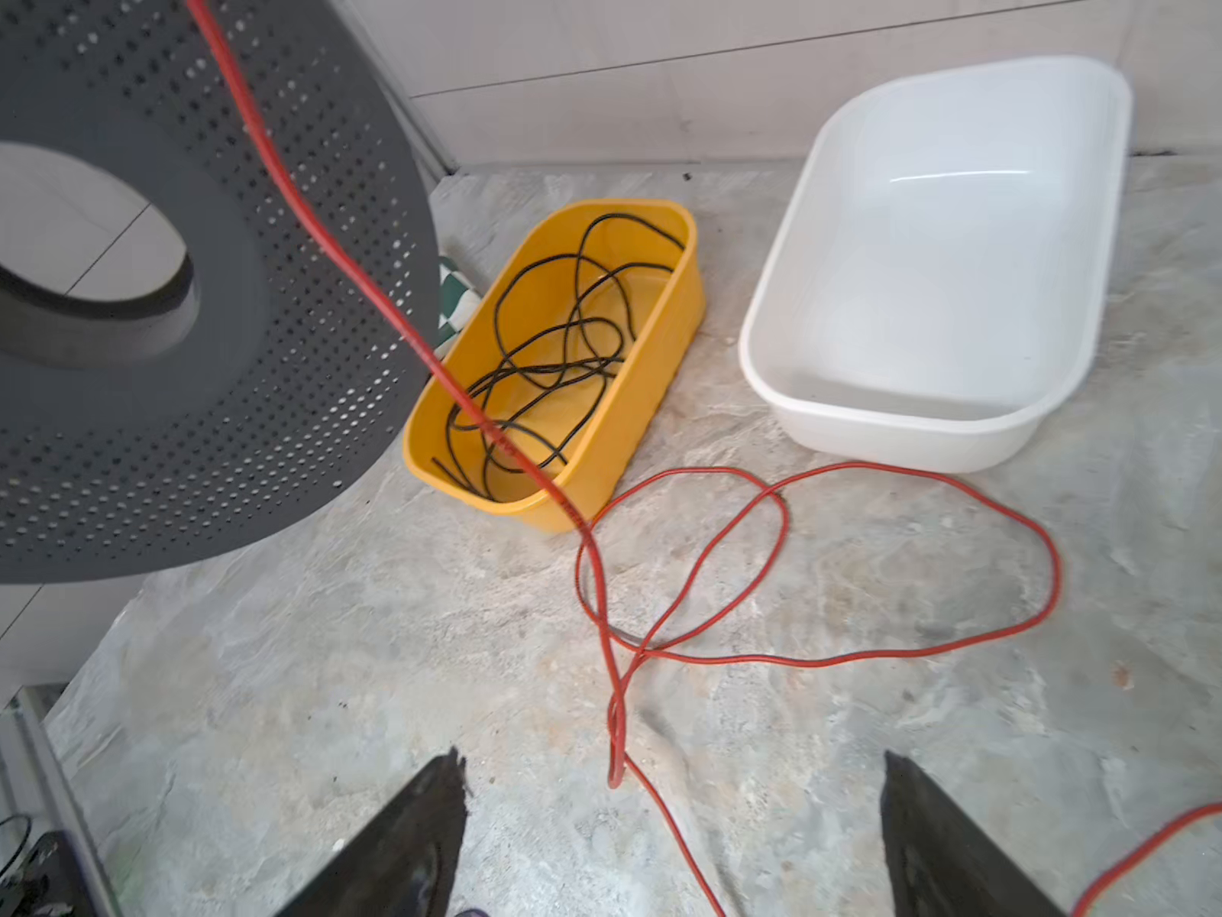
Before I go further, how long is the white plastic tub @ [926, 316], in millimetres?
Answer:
approx. 246 millimetres
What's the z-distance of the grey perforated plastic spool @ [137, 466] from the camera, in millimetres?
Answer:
approx. 166 millimetres
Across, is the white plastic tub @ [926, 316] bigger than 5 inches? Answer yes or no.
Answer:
yes
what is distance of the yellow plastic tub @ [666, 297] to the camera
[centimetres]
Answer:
approx. 33.1 centimetres
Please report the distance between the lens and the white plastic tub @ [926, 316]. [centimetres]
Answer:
approx. 33.0 centimetres
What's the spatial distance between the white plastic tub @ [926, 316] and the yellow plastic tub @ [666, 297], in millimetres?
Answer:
approx. 167 millimetres
